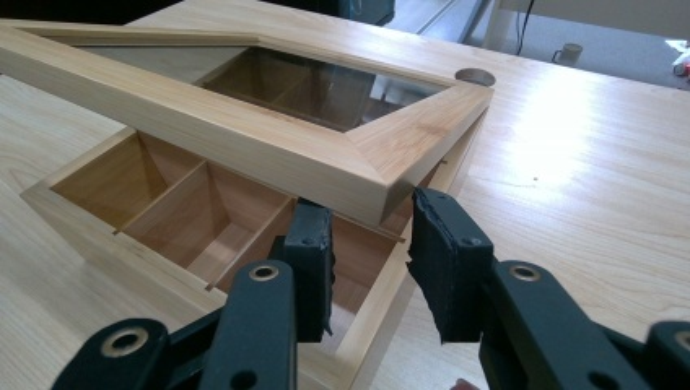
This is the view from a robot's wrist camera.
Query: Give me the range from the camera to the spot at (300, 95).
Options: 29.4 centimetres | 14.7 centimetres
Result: 29.4 centimetres
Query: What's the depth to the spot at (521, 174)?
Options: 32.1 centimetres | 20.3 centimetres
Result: 32.1 centimetres
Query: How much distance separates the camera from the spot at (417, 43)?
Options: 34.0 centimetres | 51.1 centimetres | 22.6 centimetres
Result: 51.1 centimetres
